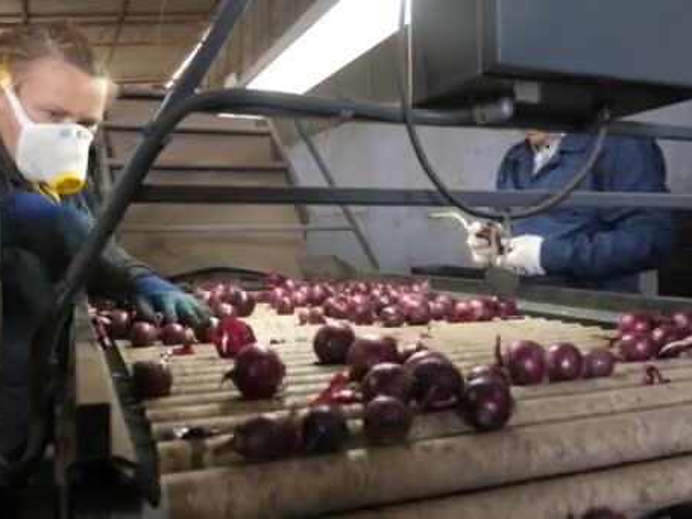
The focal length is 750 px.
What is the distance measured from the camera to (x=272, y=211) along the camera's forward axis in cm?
458

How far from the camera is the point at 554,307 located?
2.68m

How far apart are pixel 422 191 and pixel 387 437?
0.59 metres

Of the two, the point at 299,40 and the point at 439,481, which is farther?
the point at 299,40

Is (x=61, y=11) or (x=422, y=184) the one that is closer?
(x=422, y=184)

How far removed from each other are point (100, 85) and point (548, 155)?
184 cm

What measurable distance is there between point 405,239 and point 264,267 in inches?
150

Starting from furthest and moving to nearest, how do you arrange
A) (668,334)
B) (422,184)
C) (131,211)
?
1. (422,184)
2. (131,211)
3. (668,334)

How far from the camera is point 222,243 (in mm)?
4310

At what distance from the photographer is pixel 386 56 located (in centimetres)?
769

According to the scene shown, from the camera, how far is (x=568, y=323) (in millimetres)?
2400

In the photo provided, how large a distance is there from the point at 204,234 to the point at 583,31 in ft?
11.0

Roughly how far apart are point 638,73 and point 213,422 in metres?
0.89

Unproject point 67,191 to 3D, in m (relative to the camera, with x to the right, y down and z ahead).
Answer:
(-0.80, -0.19, 2.11)

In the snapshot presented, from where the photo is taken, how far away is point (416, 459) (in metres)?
1.02

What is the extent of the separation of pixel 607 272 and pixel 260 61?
2042 millimetres

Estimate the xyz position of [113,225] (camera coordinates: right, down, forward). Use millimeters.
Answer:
(-398, -58, 1265)

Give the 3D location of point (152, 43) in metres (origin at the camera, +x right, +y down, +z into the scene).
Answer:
(-3.22, -3.60, 12.33)

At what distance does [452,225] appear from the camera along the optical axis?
295 inches

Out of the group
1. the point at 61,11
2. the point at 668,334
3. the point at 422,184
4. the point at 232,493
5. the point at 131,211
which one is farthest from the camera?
the point at 61,11

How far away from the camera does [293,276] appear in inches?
174

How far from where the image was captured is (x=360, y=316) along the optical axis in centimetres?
243

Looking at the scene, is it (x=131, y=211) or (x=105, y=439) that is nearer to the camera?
(x=105, y=439)
